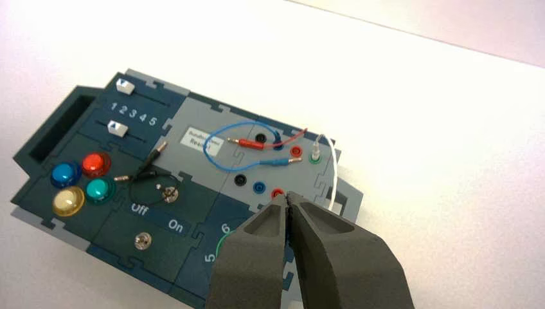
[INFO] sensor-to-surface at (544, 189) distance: 37.8 cm
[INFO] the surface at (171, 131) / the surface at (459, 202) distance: 39.6 cm
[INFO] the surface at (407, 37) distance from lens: 50.1 cm
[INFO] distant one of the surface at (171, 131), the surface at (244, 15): the surface at (244, 15)
